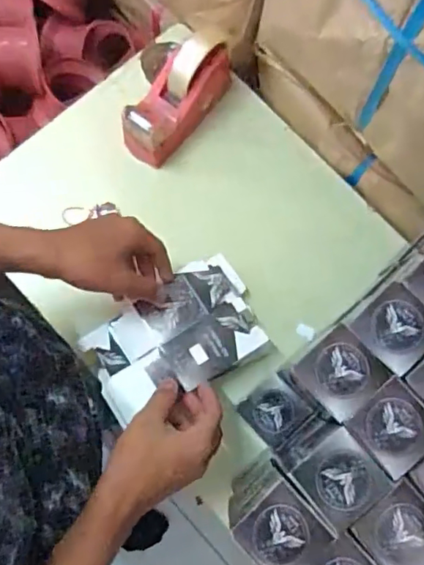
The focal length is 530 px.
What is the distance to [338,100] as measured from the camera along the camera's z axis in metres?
0.575

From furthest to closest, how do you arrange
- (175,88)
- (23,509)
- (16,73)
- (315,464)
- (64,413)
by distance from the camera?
(16,73), (175,88), (64,413), (315,464), (23,509)

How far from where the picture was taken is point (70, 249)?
0.481m

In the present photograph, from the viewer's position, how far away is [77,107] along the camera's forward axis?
26.94 inches

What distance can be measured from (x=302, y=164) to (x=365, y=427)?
1.216 ft

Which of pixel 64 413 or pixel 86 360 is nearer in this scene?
pixel 64 413

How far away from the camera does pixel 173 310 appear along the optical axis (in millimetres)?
593

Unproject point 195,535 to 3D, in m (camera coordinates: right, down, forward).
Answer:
(-0.040, 0.603, 1.266)

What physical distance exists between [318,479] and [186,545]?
3.222 ft

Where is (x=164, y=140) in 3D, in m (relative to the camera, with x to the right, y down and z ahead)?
(-0.059, -0.178, 0.662)

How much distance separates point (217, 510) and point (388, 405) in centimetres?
95.7

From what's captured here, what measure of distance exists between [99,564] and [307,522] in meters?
0.164

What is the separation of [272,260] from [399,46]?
12.76 inches

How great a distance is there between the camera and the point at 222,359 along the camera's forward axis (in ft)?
1.886

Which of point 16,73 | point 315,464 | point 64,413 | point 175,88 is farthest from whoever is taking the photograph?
point 16,73

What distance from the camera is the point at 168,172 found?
692 mm

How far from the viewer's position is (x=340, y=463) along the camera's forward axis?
0.414 m

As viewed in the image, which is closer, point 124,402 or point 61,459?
point 61,459

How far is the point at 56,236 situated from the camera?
0.492 metres

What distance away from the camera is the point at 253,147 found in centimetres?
68.0

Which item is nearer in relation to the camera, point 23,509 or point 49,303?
point 23,509

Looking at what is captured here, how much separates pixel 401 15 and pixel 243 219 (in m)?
0.331

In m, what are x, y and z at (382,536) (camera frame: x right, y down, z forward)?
(0.130, 0.193, 0.404)
